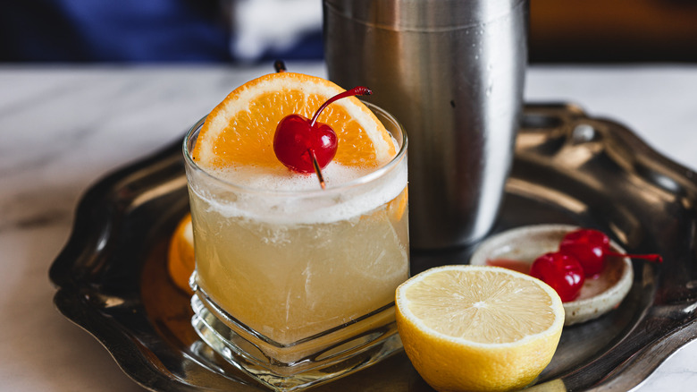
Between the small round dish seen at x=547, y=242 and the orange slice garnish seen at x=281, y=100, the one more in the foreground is the orange slice garnish.
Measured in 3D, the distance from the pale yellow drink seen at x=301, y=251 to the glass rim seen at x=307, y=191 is 2.6 centimetres.
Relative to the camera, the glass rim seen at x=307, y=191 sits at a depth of 42.0 centimetres.
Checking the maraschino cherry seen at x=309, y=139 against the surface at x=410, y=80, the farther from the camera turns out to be the surface at x=410, y=80.
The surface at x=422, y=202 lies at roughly 53.2 centimetres from the camera.
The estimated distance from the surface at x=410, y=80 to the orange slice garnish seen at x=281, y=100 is 7.1 centimetres.
